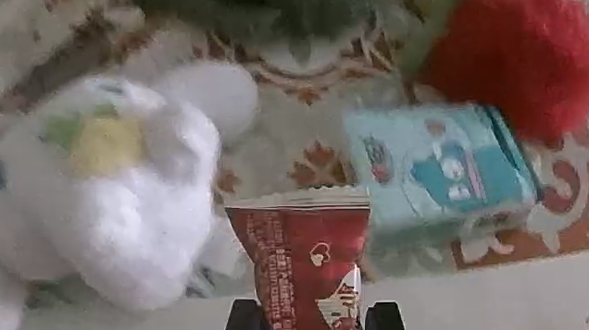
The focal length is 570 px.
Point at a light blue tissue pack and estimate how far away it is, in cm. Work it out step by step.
Pixel: (437, 175)
Edges: (436, 104), (448, 237)
Size in pixels = √((448 − 436)² + (237 − 104)²) = 134 px
Physical size ≈ 5.4 cm
Depth = focal length × physical size ÷ size in pixels = 570 × 5.4 ÷ 134 = 23.0 cm
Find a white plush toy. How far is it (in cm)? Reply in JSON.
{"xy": [108, 193], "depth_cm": 15.2}
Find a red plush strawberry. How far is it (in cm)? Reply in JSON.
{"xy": [516, 55], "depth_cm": 22.0}
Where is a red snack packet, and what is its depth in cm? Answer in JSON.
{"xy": [307, 287], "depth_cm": 11.7}
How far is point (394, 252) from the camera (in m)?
0.221
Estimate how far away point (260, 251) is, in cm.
12.3
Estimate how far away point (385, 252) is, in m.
0.221
